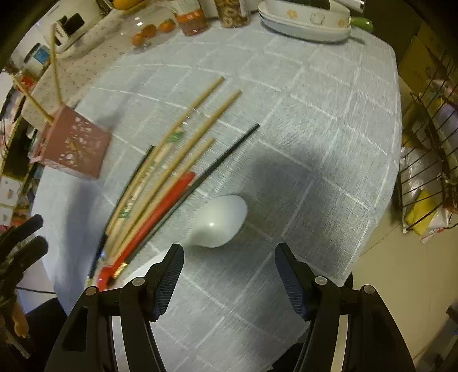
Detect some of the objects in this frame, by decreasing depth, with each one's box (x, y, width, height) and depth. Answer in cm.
black chopstick: [86, 146, 68, 140], 17.5 cm
red chopstick: [96, 171, 99, 119], 14.8 cm
white spoon: [123, 195, 124, 90], 13.8 cm

